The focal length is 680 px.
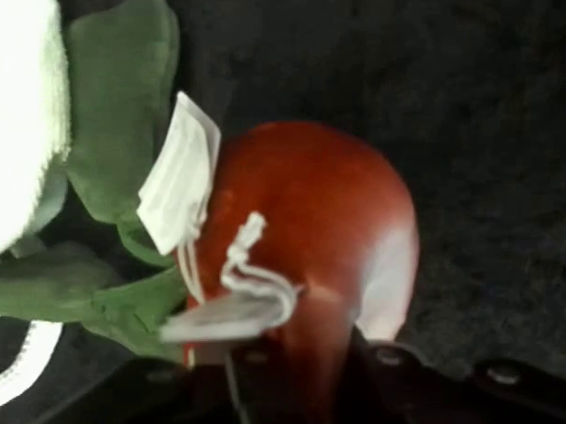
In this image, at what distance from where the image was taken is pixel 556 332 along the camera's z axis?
0.32m

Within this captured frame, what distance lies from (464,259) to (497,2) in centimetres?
10.3

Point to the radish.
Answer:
(308, 185)

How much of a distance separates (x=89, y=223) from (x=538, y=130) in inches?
7.08

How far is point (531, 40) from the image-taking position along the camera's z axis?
0.26 m

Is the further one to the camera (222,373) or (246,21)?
(246,21)

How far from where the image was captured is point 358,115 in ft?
0.90

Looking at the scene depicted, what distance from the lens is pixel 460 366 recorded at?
329 millimetres

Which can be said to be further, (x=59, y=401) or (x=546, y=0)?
(x=59, y=401)

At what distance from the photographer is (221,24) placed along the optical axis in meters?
0.26

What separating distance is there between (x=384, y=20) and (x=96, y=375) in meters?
0.21

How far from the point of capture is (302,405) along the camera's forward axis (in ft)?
0.35

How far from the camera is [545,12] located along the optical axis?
0.853ft

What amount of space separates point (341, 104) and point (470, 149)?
0.173 feet

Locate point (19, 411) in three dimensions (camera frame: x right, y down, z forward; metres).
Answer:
(-0.136, 0.104, 0.335)

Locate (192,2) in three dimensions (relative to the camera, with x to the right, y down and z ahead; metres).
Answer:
(-0.033, -0.077, 0.251)

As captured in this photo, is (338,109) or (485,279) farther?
(485,279)

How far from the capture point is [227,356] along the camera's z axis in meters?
0.13
